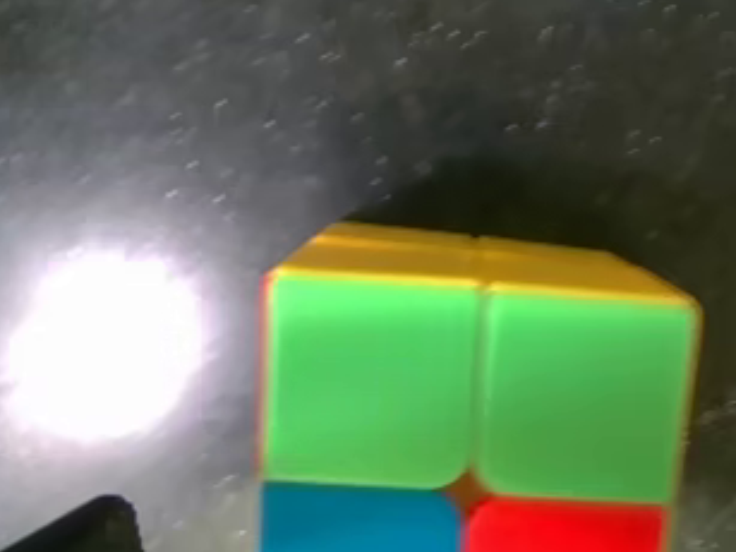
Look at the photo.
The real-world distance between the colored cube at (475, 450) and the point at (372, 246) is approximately 35 mm.
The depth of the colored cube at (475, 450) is 89 mm.
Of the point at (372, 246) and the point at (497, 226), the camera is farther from the point at (497, 226).
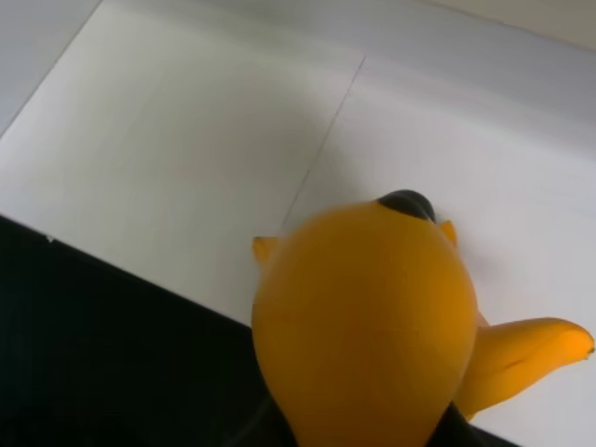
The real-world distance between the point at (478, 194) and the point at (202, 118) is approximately 143 mm.
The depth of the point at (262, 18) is 260 mm.
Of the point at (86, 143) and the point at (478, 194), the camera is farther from the point at (86, 143).
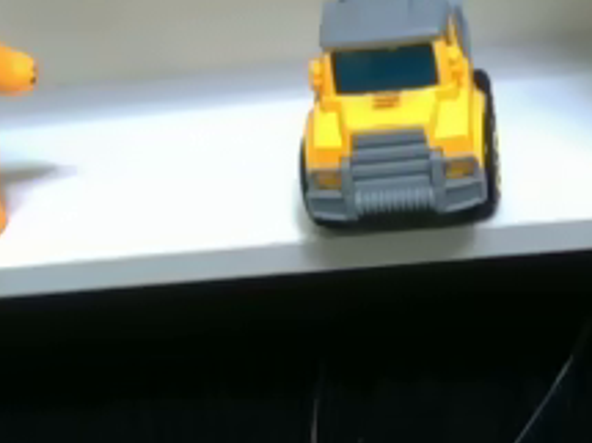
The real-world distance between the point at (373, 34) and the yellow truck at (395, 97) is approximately 25 mm.
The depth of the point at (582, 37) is 442 mm.
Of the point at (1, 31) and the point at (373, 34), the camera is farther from the point at (1, 31).
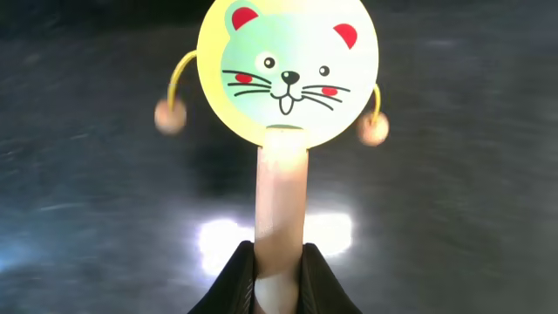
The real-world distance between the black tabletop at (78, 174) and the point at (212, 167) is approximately 80 mm.
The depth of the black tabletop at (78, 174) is 172 mm.
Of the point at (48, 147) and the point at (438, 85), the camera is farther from the point at (438, 85).
